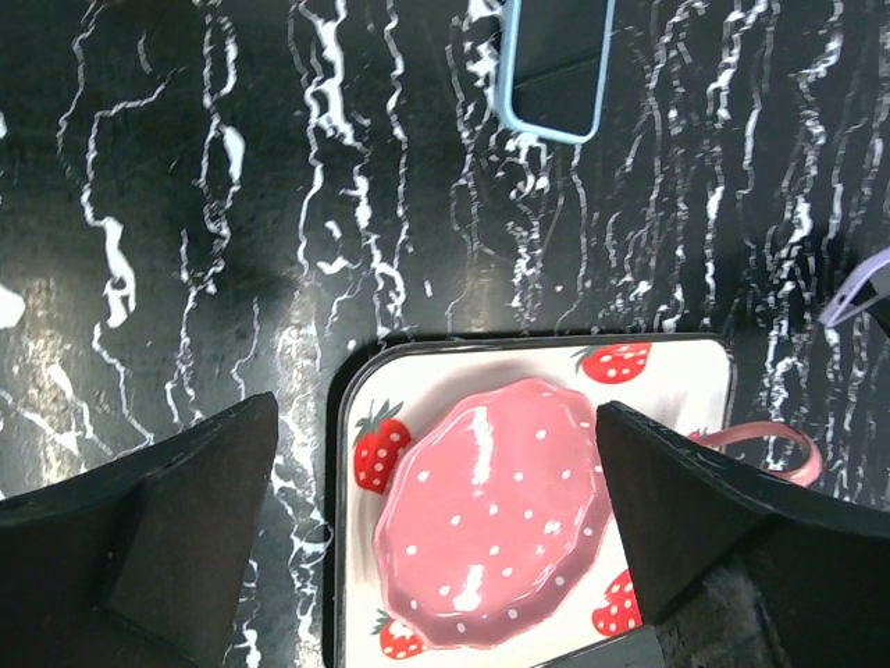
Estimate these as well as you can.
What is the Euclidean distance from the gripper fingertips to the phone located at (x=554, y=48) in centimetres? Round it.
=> 28
